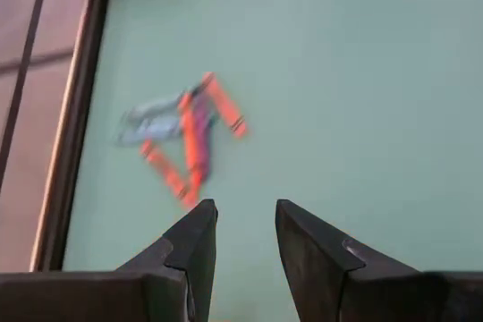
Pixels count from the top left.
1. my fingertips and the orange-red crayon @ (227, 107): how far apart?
19.3 cm
